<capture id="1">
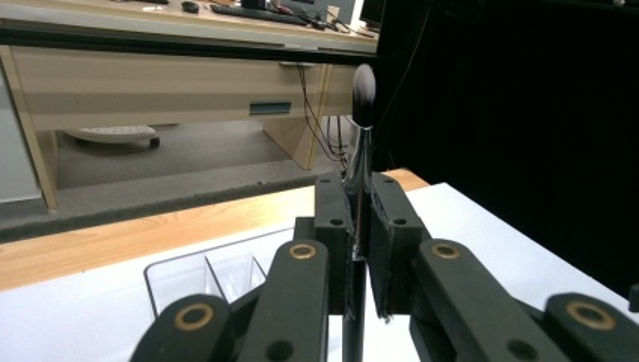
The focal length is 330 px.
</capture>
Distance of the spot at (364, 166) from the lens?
95 mm
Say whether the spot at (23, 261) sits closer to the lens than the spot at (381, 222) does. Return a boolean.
false
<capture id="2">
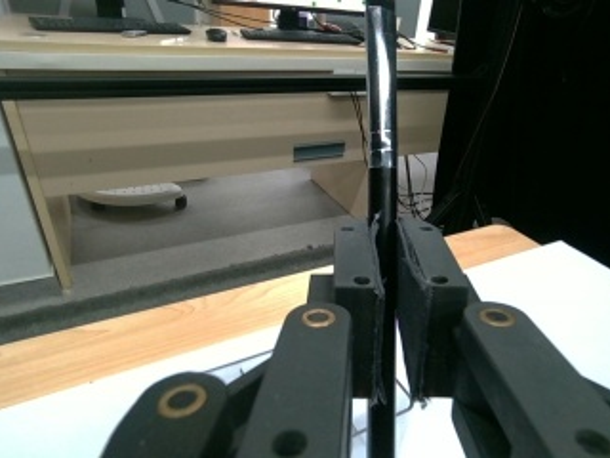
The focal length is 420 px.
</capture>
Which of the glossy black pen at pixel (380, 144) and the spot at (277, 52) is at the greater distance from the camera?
the spot at (277, 52)
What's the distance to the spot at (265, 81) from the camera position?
1016 mm
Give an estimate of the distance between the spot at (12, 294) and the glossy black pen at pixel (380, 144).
1533 mm
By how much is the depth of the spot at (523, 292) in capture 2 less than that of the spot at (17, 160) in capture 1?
631 mm
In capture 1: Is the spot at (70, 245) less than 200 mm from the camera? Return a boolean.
false
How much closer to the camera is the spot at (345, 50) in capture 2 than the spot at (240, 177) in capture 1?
281 mm
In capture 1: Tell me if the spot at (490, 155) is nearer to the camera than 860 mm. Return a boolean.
false
